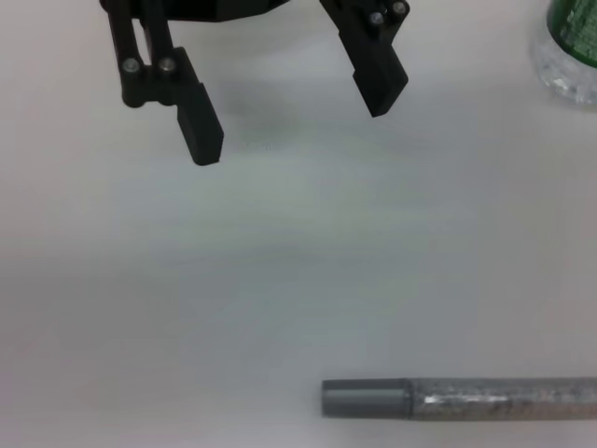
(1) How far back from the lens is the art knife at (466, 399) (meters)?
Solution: 0.21 m.
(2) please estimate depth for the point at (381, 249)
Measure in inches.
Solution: 10 in.
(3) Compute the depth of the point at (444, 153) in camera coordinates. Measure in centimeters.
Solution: 27 cm.
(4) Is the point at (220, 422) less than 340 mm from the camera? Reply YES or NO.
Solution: YES.
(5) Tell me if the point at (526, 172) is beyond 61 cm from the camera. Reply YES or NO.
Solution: NO.
